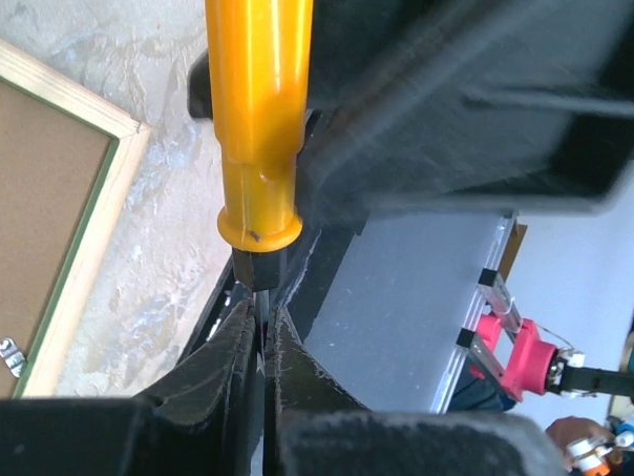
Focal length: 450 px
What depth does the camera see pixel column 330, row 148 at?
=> 0.075 m.
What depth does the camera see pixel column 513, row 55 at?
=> 0.083 m.
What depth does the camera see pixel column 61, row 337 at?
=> 0.227 m.
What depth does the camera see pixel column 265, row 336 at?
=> 0.124 m.
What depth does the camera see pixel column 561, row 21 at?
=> 0.085 m.
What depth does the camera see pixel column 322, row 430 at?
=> 0.032 m.
